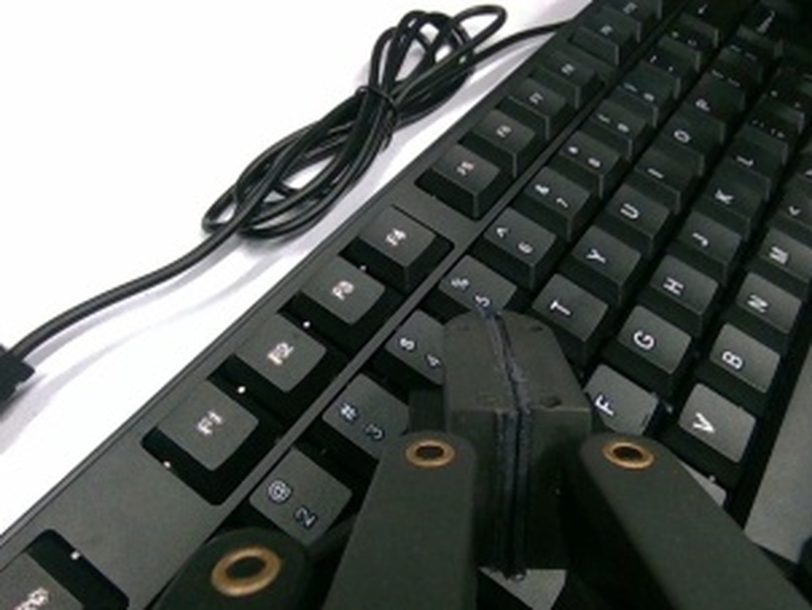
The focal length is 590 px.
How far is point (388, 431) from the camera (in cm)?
11.0
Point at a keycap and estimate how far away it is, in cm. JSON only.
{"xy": [399, 248], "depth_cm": 13.2}
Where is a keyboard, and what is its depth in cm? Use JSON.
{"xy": [676, 194], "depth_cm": 15.6}
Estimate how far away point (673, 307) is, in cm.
13.6
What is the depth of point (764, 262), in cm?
14.7
